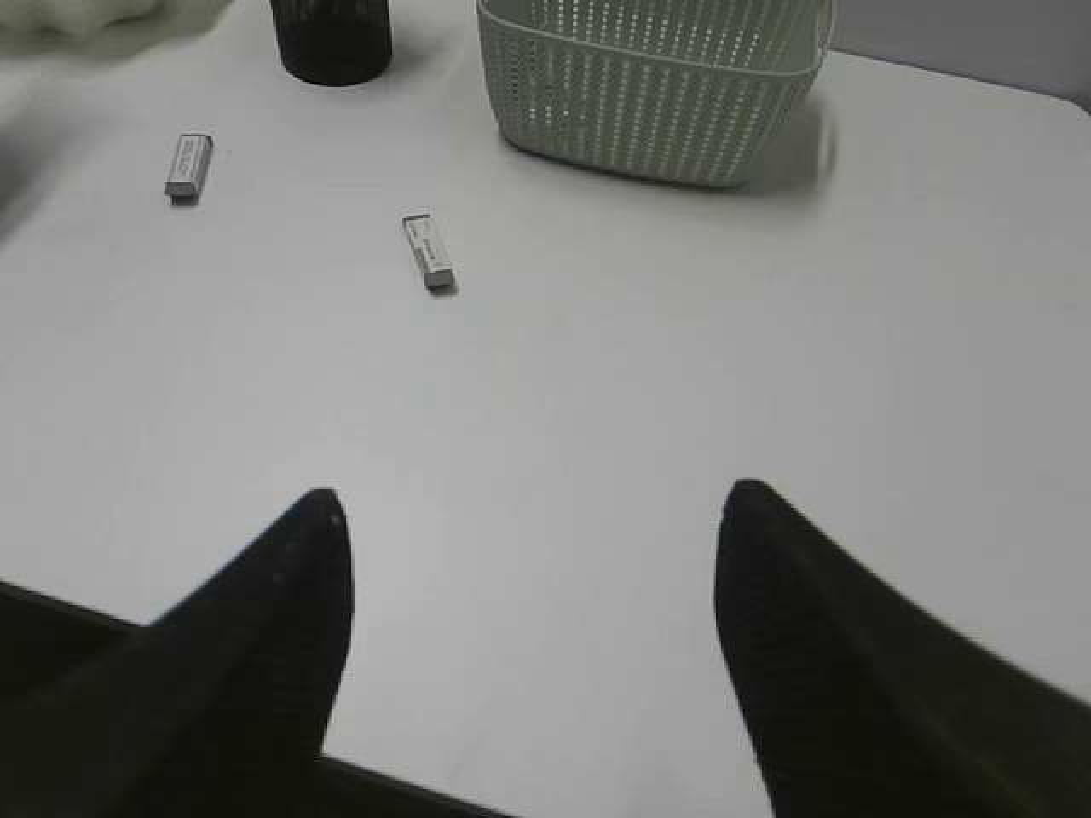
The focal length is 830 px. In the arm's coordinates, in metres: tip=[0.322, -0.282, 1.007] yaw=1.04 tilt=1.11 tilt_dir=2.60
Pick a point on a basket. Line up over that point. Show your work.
Basket: pixel (653, 89)
Where the gripper would land: below the picture
Gap right in the picture ≈ 0.074 m
Gap up in the picture ≈ 0.366 m
Picture right, in the arm's axes = (cos(yaw), sin(yaw)) = (cos(1.04), sin(1.04)) = (0.506, 0.862)
Picture up, in the arm's axes = (-sin(yaw), cos(yaw)) = (-0.862, 0.506)
Move = gap right × picture right + gap up × picture up = 0.074 × (0.506, 0.862) + 0.366 × (-0.862, 0.506) = (-0.278, 0.249) m
Target = tip + move = (0.322, -0.282) + (-0.278, 0.249) = (0.044, -0.033) m
Length of the move = √((-0.278)² + 0.249²) = 0.373 m
Lined up before moving (within 0.02 m)? 0.373 ≥ 0.02, so no
